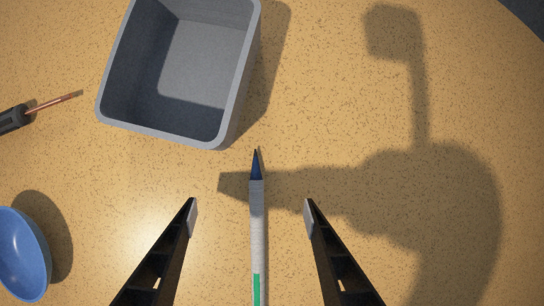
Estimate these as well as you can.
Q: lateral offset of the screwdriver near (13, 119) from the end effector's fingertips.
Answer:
left 207 millimeters
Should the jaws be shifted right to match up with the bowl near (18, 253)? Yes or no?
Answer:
no
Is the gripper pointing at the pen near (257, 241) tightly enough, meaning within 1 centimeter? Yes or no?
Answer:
no
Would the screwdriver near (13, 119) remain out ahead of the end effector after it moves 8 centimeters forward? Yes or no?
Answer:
no
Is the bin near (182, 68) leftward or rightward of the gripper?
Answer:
left
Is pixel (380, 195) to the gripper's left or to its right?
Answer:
right
